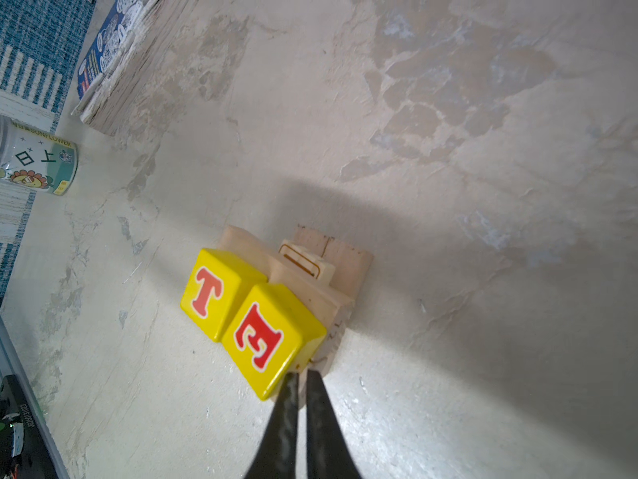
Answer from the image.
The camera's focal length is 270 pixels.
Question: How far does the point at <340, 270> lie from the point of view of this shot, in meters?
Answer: It's about 0.156 m away.

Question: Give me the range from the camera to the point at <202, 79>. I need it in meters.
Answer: Roughly 0.265 m from the viewpoint.

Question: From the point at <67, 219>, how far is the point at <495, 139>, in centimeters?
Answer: 50.8 cm or so.

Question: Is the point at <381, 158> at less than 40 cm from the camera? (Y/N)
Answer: Y

